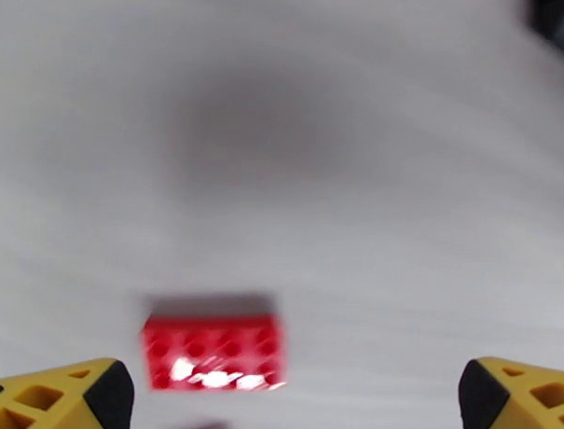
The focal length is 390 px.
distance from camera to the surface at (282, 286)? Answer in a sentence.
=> Looking through the camera, the surface at (282, 286) is about 18.3 cm away.
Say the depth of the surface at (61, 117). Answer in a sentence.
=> In camera coordinates, the surface at (61, 117) has a depth of 15.9 cm.
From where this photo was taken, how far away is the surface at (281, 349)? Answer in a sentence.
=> In this image, the depth of the surface at (281, 349) is roughly 16.9 cm.
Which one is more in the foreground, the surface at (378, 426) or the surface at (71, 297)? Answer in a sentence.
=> Of the surface at (378, 426) and the surface at (71, 297), the one in front from the camera's view is the surface at (71, 297).
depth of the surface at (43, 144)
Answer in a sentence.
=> From where the picture was taken, the surface at (43, 144) is about 15.8 cm away.
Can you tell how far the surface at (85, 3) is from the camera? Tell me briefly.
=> The depth of the surface at (85, 3) is 15.6 cm.
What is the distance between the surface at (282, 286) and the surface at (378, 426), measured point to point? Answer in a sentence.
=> The Euclidean distance from the surface at (282, 286) to the surface at (378, 426) measures 10.8 cm.
